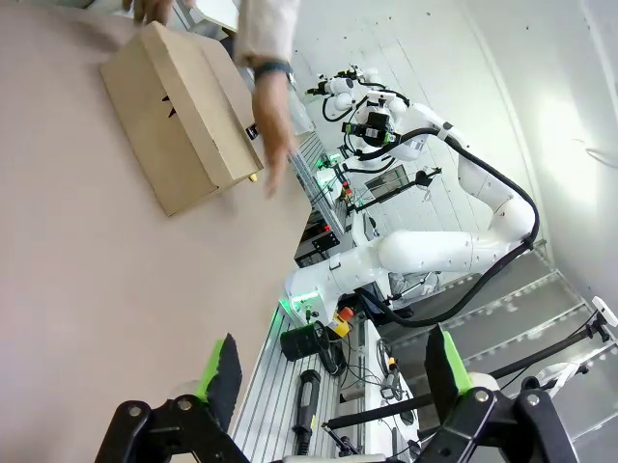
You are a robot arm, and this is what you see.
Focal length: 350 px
The camera sees the spot at pixel <472, 71> at a depth of 2.80 m.
The real-world distance between the spot at pixel <138, 36> and the spot at pixel <482, 406> is approximately 0.50 m.
The estimated depth of the spot at pixel <610, 250> from the camera is 1.94 m.
The spot at pixel <482, 406> appears at a camera distance of 0.09 m.
The camera's distance to the spot at pixel <466, 362> comes out to 2.79 m.
The spot at pixel <584, 360> lies at roughly 2.02 m from the camera.
The camera is separated from the spot at pixel <305, 14> by 2.83 m.
